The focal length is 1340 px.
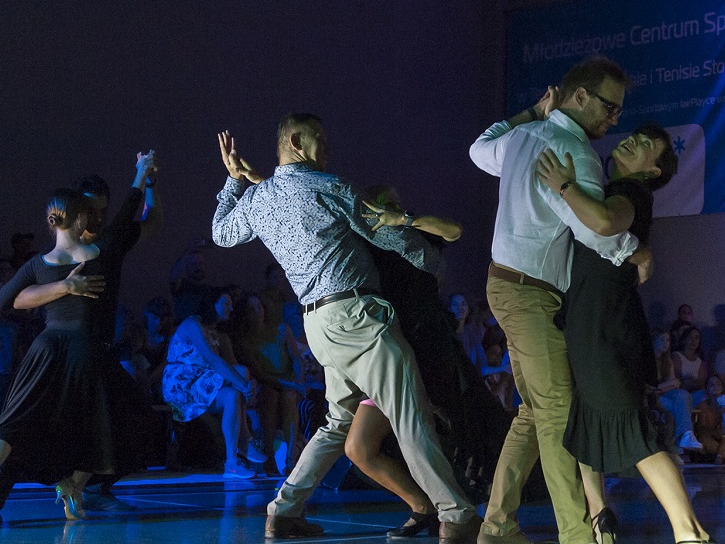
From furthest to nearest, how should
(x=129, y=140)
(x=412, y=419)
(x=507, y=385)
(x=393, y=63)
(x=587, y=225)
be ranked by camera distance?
(x=393, y=63), (x=129, y=140), (x=507, y=385), (x=412, y=419), (x=587, y=225)

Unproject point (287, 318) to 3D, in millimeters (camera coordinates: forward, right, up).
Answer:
(10610, -596, -370)

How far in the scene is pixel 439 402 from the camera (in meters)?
5.60

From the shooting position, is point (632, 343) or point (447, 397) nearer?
point (632, 343)

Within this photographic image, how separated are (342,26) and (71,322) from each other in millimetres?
10223

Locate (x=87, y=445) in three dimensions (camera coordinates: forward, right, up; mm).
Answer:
(5616, -1160, -732)

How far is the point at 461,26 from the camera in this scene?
1692cm

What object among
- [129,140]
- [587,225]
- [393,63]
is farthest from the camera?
[393,63]

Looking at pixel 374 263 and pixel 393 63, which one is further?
pixel 393 63

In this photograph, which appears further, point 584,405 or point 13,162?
point 13,162

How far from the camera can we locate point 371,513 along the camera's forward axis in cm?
623

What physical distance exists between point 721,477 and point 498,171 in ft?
18.6

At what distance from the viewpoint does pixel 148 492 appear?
7.44 meters

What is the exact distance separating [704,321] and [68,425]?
11.4 m

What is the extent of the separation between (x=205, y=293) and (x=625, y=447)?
6.34 metres

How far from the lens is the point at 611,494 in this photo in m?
7.77

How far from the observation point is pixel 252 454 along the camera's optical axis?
951cm

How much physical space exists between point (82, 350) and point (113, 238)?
1.62 ft

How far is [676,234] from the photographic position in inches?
629

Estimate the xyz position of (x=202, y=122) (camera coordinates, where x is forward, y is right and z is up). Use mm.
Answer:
(14042, -1677, 1566)

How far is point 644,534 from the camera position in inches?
212

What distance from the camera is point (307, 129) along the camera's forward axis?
198 inches

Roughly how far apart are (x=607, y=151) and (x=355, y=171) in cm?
302
